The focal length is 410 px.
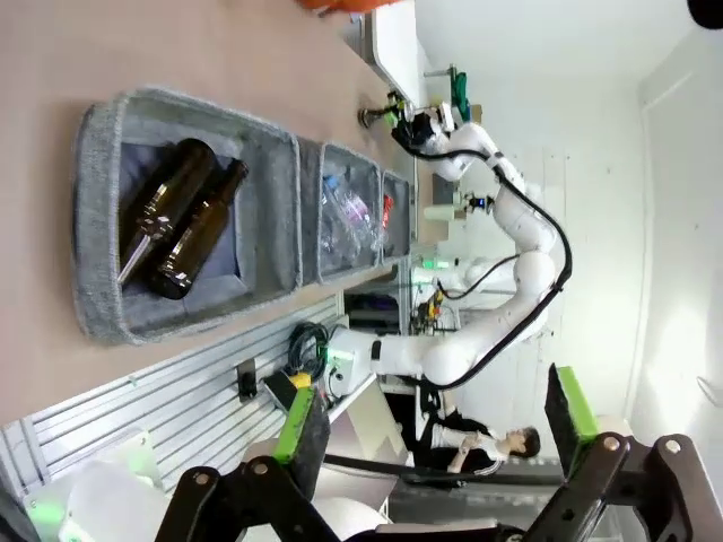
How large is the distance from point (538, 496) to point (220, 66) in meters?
3.891

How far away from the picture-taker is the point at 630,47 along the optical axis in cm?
219.7

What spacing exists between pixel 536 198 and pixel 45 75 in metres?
3.635

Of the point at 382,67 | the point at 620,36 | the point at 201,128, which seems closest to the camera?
the point at 201,128

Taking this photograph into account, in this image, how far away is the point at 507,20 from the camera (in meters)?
2.299

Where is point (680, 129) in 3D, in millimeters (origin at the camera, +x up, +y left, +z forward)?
(1084, -2335, 2204)

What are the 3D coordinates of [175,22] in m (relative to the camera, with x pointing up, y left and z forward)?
(0.303, 0.221, 0.384)

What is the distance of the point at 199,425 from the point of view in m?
0.654

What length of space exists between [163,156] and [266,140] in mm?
156

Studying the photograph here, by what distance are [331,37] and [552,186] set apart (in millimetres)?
3085

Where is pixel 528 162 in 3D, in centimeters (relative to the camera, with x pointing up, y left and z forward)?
(103.3, -149.1, 337.3)

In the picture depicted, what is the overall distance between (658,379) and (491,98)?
289.2cm

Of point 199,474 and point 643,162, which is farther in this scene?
point 643,162

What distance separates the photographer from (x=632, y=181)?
9.830 ft

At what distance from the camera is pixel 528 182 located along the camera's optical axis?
11.135 ft

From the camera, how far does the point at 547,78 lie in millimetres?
3064

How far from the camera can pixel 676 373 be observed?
242.5cm

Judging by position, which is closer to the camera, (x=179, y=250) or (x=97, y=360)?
(x=97, y=360)

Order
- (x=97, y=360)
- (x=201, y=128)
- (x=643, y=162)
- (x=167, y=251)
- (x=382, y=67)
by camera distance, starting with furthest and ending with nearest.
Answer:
1. (x=643, y=162)
2. (x=382, y=67)
3. (x=201, y=128)
4. (x=167, y=251)
5. (x=97, y=360)

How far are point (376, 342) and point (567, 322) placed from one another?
2945 millimetres

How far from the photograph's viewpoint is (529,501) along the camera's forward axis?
307.9cm

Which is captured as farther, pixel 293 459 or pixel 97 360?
pixel 97 360

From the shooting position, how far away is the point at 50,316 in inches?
11.05
